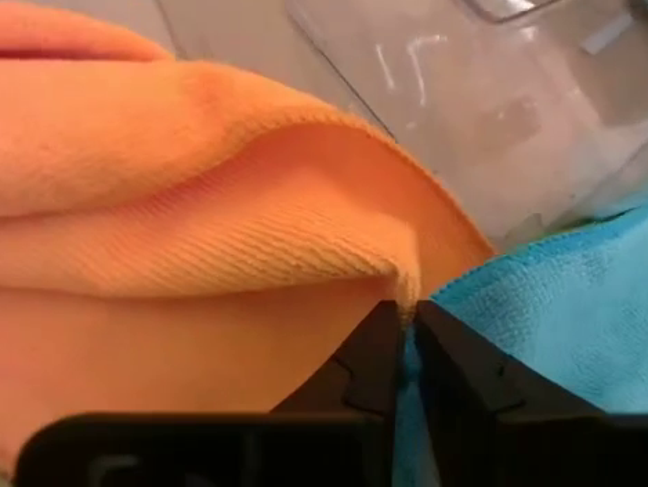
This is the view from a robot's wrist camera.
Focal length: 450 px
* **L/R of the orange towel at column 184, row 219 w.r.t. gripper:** left
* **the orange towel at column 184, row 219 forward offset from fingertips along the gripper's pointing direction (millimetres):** 14
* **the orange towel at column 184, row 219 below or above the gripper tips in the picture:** above
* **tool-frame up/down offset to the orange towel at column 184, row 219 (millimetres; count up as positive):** 20
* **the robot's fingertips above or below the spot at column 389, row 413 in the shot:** above
